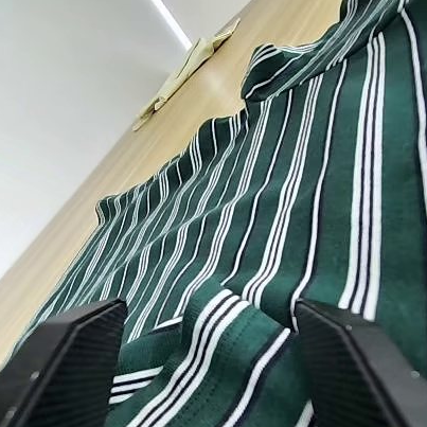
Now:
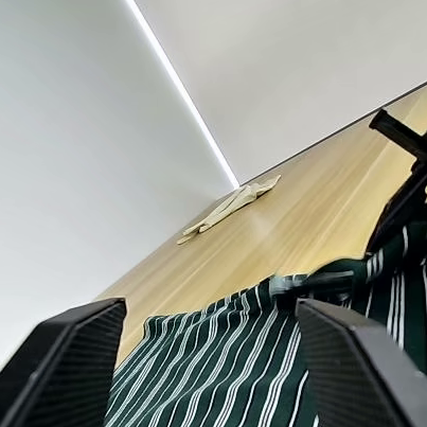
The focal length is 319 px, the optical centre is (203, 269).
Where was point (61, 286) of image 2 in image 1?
[12, 198]
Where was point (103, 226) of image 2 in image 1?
[40, 121]
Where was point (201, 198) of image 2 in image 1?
[152, 73]
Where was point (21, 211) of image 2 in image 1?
out of view
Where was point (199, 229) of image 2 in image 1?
[154, 106]
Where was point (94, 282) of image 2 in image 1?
[49, 189]
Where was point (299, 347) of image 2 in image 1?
[253, 168]
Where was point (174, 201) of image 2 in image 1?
[119, 80]
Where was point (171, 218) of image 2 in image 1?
[120, 103]
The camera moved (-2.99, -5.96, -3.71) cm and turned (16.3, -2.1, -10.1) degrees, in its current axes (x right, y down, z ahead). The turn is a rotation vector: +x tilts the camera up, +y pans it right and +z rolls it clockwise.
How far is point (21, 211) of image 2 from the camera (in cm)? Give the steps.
Same point in image 1: out of view, so can't triangulate
Depth ≈ 73.0 cm
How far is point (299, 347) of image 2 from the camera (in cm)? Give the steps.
Same point in image 1: (253, 168)
Lens distortion: small
With the camera's turn undone = (253, 168) rotated by (-16.3, 2.1, 10.1) degrees = (271, 272)
Shift in y = 272 - 347 = -75 px
Pixels from centre = 272 - 269 = 3 px
Depth = (focal length * move down - pixels from centre * move ahead) / shift = (319 * (-5.96) - 3 * (-3.71)) / (-75) = (-1901.24 - (-11.13)) / (-75) = -1890.11 / (-75) = 25.2 cm
